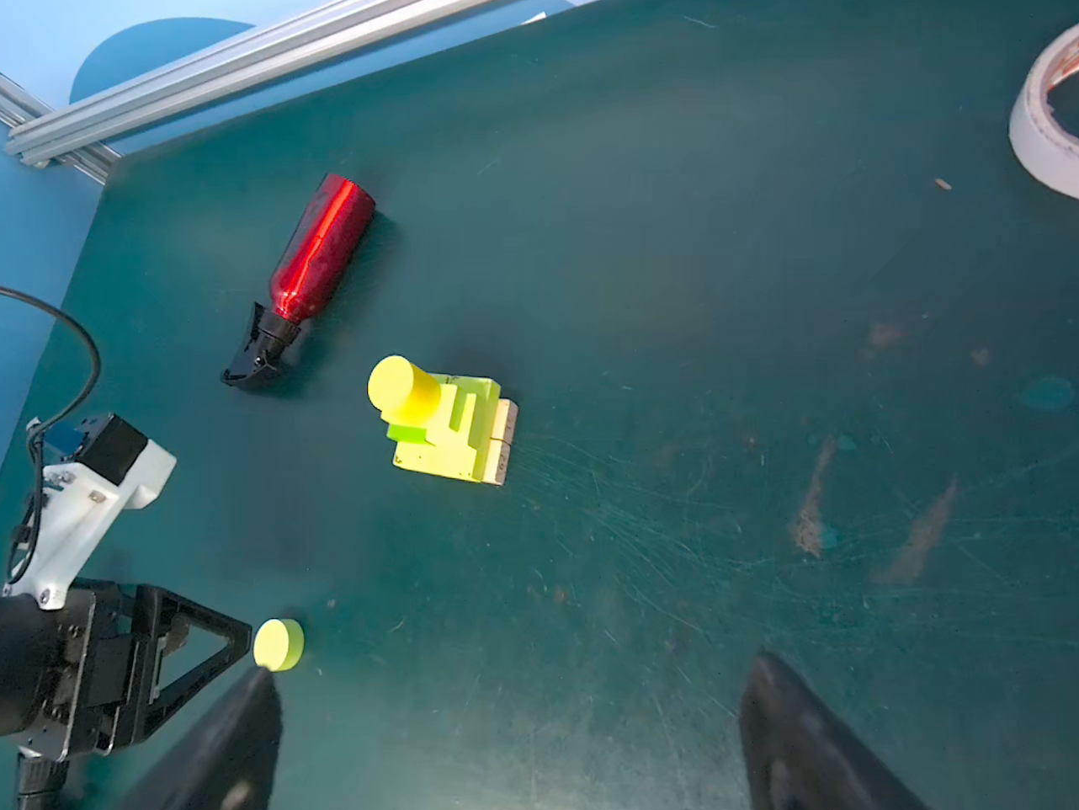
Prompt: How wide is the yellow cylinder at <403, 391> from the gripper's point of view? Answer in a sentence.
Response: To grasp the yellow cylinder at <403, 391>, the gripper must open about 4.2 centimetres.

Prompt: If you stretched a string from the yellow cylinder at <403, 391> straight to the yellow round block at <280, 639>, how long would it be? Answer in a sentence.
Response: Measured point to point, the yellow cylinder at <403, 391> and the yellow round block at <280, 639> are 19.5 centimetres apart.

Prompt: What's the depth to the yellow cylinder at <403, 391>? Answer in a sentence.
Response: Looking through the camera, the yellow cylinder at <403, 391> is about 31.7 centimetres away.

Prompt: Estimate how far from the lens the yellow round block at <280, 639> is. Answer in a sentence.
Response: From the viewpoint of this photo, the yellow round block at <280, 639> is 38.2 centimetres away.

